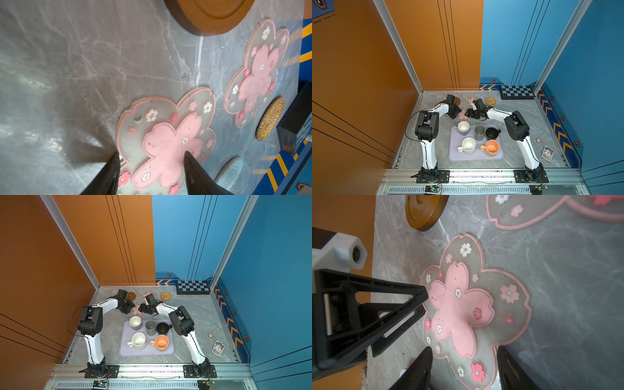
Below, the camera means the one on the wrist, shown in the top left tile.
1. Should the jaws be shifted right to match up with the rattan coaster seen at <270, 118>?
yes
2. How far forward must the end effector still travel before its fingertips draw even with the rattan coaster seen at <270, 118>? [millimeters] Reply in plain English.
Ignoring sideways offset, the rattan coaster seen at <270, 118> is ahead of the fingertips along the approach axis by 135 mm.
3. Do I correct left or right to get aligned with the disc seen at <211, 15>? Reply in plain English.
For alignment with the disc seen at <211, 15>, the direction of travel is right.
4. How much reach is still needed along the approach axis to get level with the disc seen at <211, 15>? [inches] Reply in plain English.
Measured along the approach axis, the fingertips are short of the disc seen at <211, 15> by 1.5 in.
